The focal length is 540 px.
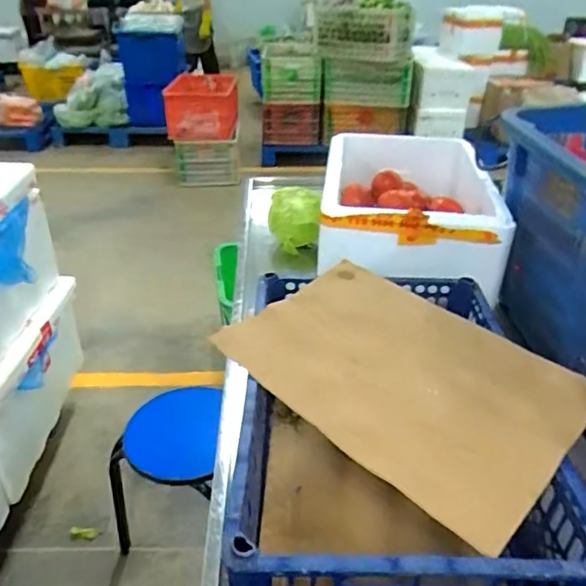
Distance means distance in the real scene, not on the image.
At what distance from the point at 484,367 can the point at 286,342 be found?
0.230m

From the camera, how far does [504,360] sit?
62.5cm

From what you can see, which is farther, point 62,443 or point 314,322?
point 62,443

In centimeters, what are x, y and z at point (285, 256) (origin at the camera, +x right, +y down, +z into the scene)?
(-1.7, -8.3, 122.9)

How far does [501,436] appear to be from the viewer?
21.34 inches

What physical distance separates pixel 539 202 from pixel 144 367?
180.1 cm

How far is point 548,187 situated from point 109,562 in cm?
142.3

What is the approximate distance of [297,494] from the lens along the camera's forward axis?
0.655 meters

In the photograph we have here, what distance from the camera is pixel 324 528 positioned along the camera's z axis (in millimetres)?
632

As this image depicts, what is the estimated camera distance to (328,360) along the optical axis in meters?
0.644

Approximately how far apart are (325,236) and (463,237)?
211 millimetres

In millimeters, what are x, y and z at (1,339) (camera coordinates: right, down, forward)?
(-772, 124, 1437)

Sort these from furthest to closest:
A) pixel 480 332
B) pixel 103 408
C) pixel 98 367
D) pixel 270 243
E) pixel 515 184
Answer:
1. pixel 98 367
2. pixel 103 408
3. pixel 270 243
4. pixel 515 184
5. pixel 480 332

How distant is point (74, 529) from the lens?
1532 millimetres

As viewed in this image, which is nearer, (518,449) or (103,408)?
(518,449)

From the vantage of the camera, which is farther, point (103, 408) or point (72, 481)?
point (103, 408)

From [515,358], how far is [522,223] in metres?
0.334

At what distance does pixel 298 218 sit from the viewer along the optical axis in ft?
3.871

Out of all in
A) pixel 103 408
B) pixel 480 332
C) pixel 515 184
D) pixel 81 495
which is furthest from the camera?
pixel 103 408

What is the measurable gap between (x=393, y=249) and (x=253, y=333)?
11.96 inches

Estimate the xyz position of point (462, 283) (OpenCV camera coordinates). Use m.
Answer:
(0.245, -0.014, 0.785)

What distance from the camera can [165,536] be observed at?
162.7 cm

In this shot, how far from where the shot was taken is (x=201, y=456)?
3.806 feet
